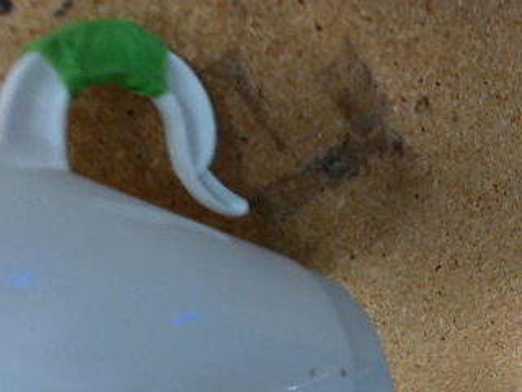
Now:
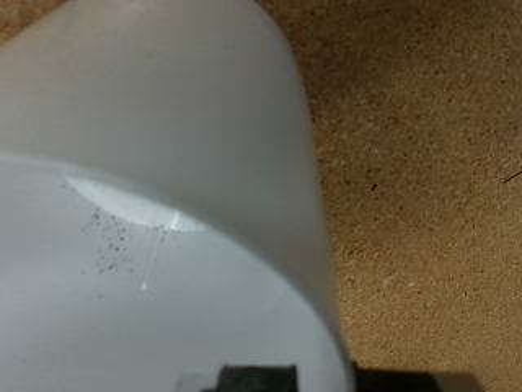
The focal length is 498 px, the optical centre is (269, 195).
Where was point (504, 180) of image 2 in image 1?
out of view
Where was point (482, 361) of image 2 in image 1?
out of view
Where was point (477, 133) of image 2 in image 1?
out of view
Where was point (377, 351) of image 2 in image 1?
out of view
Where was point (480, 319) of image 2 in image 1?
out of view
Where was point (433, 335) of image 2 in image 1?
out of view
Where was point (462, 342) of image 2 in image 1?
out of view
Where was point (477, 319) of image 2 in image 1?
out of view
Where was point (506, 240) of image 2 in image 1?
out of view
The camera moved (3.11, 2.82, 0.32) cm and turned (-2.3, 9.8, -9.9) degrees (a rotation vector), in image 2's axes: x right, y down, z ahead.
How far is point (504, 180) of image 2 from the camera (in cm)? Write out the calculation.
Same point in image 1: out of view, so can't triangulate
Estimated depth ≈ 22.9 cm
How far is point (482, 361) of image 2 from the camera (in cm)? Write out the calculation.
Same point in image 1: out of view, so can't triangulate
Estimated depth ≈ 32.7 cm
